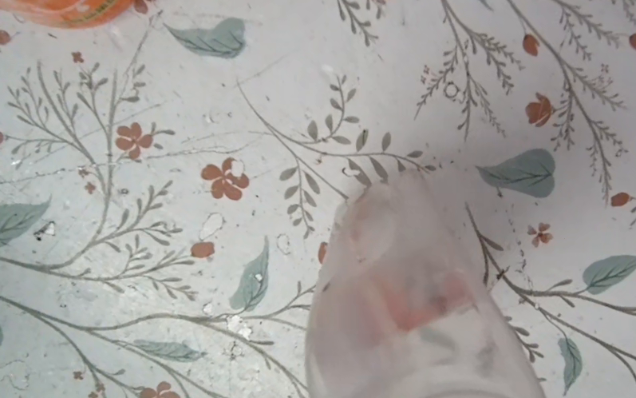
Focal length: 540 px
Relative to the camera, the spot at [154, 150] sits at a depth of 229 mm.
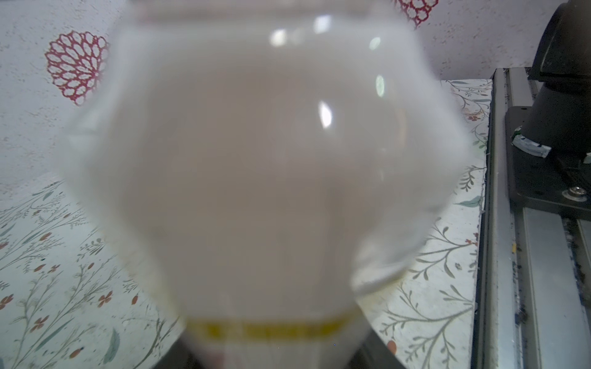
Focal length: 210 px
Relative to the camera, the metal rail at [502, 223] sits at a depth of 181 mm.
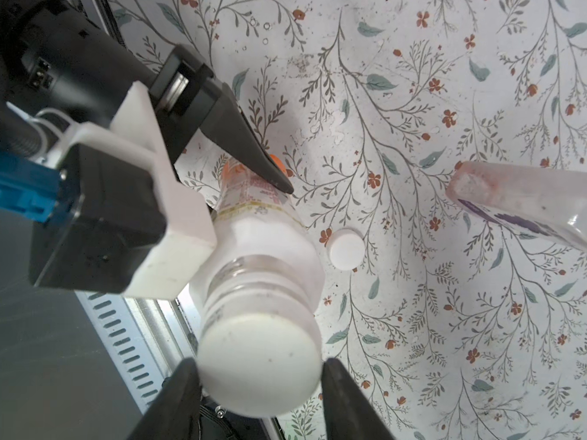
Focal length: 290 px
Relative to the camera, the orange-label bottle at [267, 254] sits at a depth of 108 mm.
